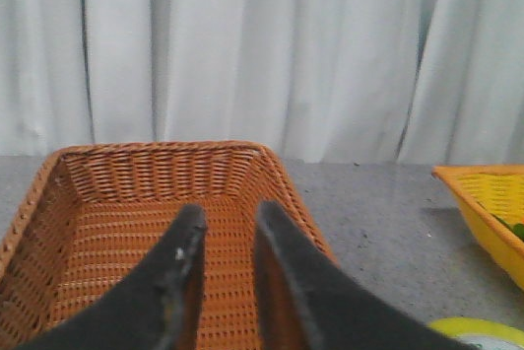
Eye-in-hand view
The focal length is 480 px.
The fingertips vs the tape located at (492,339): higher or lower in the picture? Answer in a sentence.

The fingertips are higher in the picture.

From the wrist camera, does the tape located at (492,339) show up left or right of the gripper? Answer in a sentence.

For alignment with the tape located at (492,339), the direction of travel is right.

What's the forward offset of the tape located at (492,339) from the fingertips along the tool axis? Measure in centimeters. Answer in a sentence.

The gripper's remaining advance to be level with the tape located at (492,339) is 15.1 centimeters.

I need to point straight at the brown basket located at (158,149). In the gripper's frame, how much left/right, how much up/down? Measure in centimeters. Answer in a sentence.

The in-plane displacement from the gripper axis to the brown basket located at (158,149) amounts to 7.1 centimeters to the left and 14.6 centimeters down.

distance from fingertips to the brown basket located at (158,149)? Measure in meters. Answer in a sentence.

The straight-line distance between the gripper tips and the brown basket located at (158,149) is 0.430 meters.

